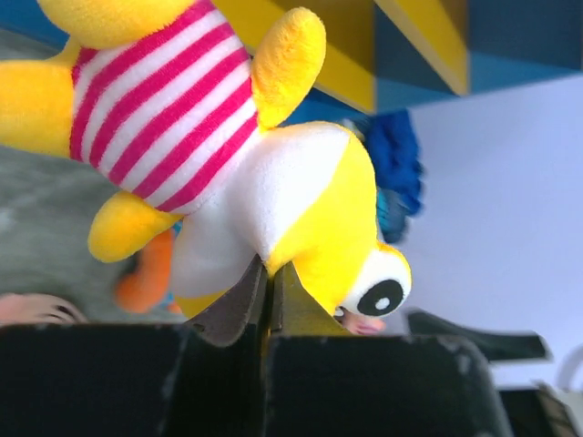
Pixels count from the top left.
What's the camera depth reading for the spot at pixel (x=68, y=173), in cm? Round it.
34
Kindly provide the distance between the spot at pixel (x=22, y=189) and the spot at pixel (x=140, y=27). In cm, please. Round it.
28
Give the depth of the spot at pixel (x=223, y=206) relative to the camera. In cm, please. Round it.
13
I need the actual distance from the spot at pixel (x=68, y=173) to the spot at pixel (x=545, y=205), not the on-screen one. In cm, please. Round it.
80
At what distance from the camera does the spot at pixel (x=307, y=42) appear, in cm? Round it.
12
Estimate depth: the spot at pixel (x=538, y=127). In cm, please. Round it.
71
